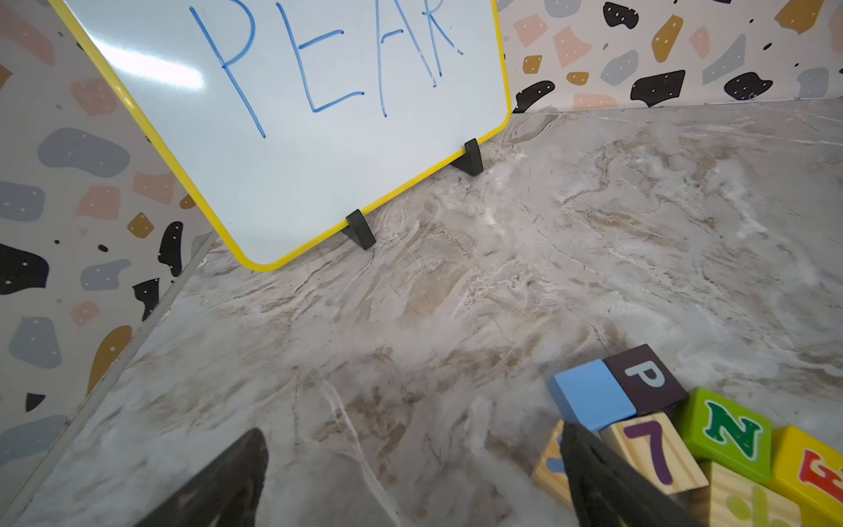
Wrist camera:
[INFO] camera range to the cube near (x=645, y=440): 14 centimetres
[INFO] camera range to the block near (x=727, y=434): 14 centimetres
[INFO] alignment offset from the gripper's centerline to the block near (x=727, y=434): 14 centimetres to the right and 4 centimetres down
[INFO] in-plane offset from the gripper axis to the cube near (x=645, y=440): 11 centimetres to the right and 4 centimetres down
